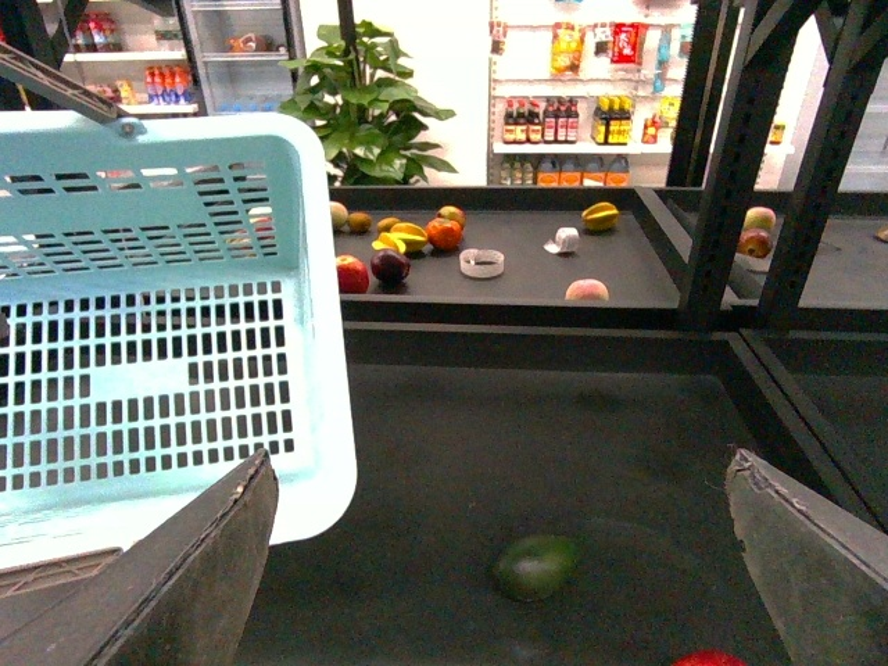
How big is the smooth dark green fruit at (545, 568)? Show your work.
Physical size ≈ 8.1 cm
Opposite edges: (493, 568), (575, 568)
Size in pixels = 575 - 493 = 82 px
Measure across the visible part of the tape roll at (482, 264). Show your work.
Physical size ≈ 9.6 cm
Opposite edges: (459, 263), (502, 263)
Size in pixels = 502 - 459 = 43 px
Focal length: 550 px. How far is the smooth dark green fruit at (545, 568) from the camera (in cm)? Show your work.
Depth = focal length · physical size / size in pixels = 550 · 8.1 / 82 = 54.3 cm
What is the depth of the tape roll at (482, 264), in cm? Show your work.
Depth = focal length · physical size / size in pixels = 550 · 9.6 / 43 = 122.8 cm
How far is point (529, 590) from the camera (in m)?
0.533
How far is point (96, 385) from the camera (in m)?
0.480
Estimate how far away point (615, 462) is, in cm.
70.8
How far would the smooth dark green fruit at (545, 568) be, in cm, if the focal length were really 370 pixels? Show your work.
Depth = focal length · physical size / size in pixels = 370 · 8.1 / 82 = 36.5 cm
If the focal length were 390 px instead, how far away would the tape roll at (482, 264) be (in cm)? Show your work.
Depth = focal length · physical size / size in pixels = 390 · 9.6 / 43 = 87.1 cm
